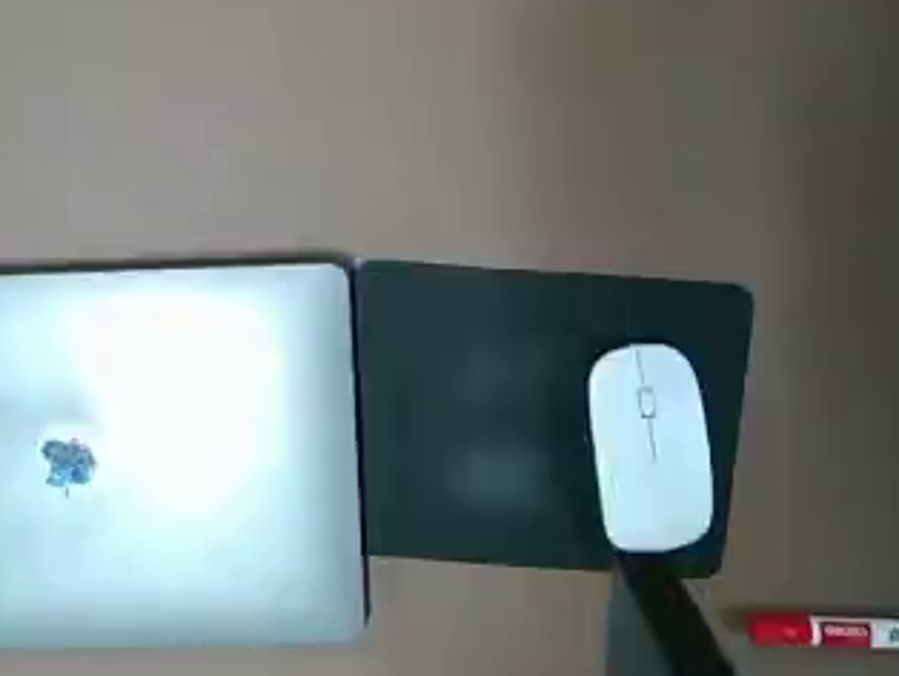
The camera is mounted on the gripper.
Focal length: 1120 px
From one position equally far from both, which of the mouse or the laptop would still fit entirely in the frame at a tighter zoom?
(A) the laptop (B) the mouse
(B)
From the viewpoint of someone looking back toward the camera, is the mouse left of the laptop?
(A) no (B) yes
(B)
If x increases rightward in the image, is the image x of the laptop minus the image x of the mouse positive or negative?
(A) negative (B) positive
(A)
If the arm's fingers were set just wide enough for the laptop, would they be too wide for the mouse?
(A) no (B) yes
(B)
